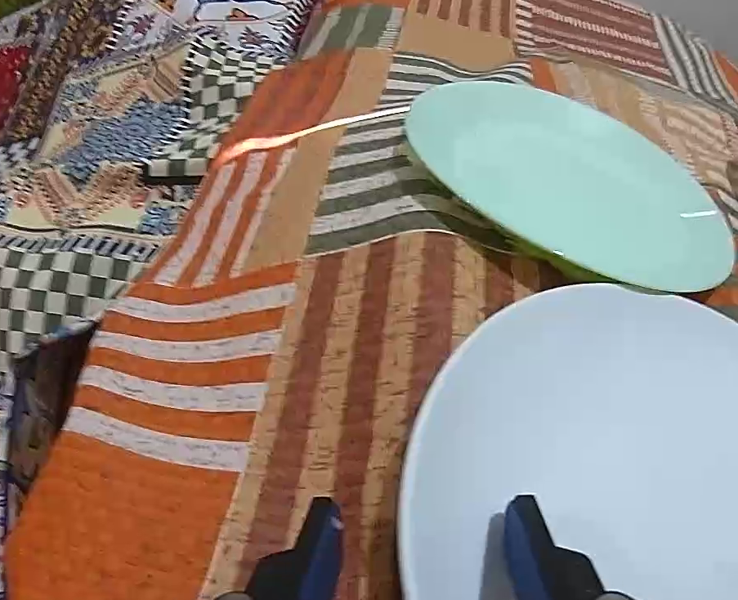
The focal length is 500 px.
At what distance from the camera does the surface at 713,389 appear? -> 0.148 meters
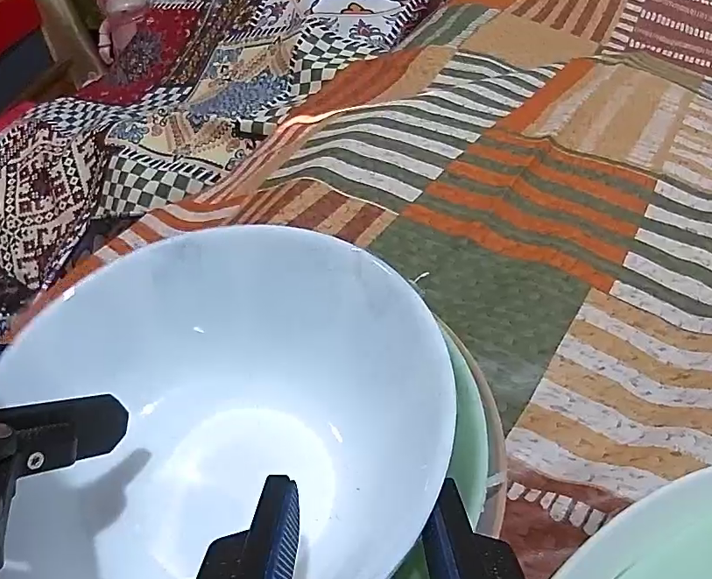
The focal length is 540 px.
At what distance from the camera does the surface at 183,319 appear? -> 0.174 meters
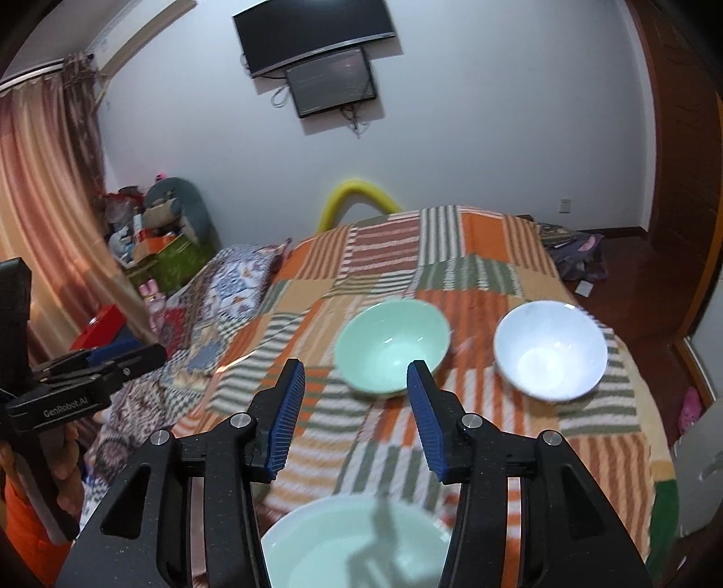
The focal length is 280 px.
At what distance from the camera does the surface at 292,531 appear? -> 0.188 meters
